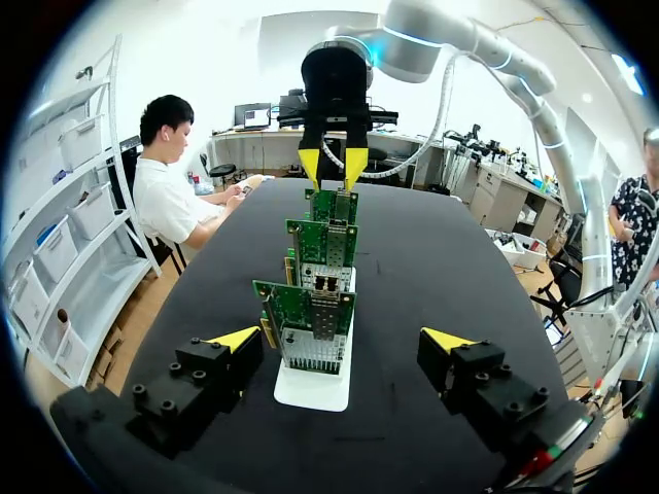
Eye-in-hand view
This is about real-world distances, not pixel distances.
Find the distance between the point at (236, 116) and the point at (427, 186). Use a full sentence. Answer: As the crow flies, the point at (236, 116) to the point at (427, 186) is 9.4 ft.
From the camera's point of view, is the point at (236, 116) more than 20 ft away? Answer: no
Compute the norm of the vector from the point at (381, 165) to the point at (430, 350). Use a full sentence. Answer: The segment joining the point at (381, 165) and the point at (430, 350) has a length of 9.1 ft.
which of the point at (490, 159) and the point at (331, 429) does the camera see from farther away
Use a full sentence. Answer: Measured from the camera, the farther of the point at (490, 159) and the point at (331, 429) is the point at (490, 159).
Camera-wise, the point at (427, 186) or the point at (430, 350), which is closer? Use a full sentence. Answer: For the point at (427, 186) versus the point at (430, 350), closer to the camera is the point at (430, 350).
How far is the point at (381, 165) from where the picture was taken? Use a full sentence. Answer: The point at (381, 165) has a depth from the camera of 8.4 ft.
